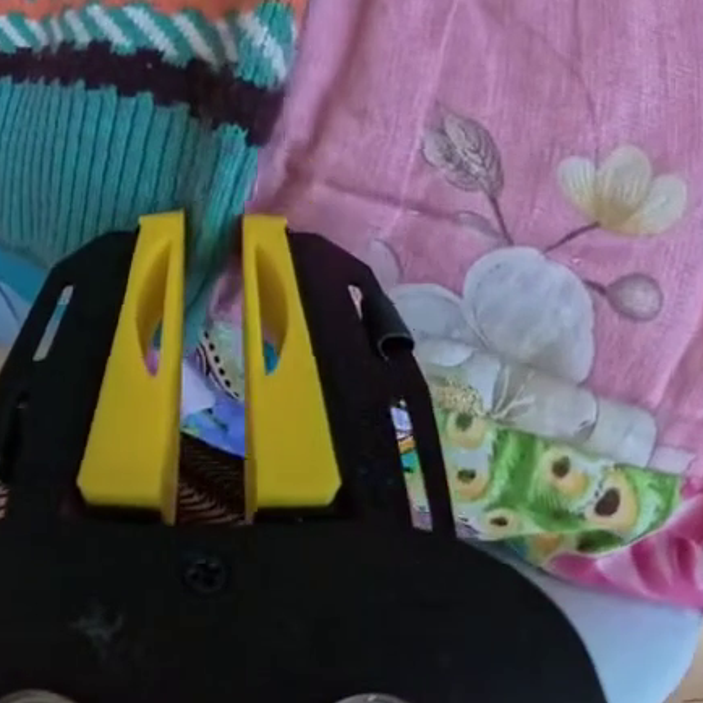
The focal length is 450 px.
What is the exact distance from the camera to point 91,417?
0.216ft

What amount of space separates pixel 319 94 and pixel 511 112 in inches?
2.76

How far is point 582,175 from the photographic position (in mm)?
142

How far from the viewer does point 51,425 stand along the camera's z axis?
0.205 ft

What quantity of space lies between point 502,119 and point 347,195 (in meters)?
0.062

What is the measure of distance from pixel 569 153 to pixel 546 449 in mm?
114

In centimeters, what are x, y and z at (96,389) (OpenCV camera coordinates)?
(-4.2, 0.8, 6.9)

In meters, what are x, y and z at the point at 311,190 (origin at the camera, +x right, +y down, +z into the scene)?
(-0.013, -0.059, 0.161)

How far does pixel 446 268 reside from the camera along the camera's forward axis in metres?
0.160

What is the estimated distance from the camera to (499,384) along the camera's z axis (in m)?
0.179

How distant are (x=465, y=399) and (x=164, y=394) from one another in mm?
138

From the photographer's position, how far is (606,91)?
13.2 cm

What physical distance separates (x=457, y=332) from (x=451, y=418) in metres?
0.041

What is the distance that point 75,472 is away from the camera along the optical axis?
60 mm

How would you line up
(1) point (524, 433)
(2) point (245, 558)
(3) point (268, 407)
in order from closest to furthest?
(2) point (245, 558)
(3) point (268, 407)
(1) point (524, 433)

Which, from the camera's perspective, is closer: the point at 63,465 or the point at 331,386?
the point at 63,465

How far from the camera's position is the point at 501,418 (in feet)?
0.612

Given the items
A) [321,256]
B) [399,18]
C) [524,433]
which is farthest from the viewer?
[524,433]

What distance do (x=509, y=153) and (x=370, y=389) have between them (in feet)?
0.352

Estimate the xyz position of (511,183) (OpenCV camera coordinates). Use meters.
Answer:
(0.057, -0.052, 0.147)

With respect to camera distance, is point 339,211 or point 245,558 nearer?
point 245,558

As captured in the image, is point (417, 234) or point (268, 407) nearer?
point (268, 407)

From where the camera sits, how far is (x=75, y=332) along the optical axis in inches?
2.90
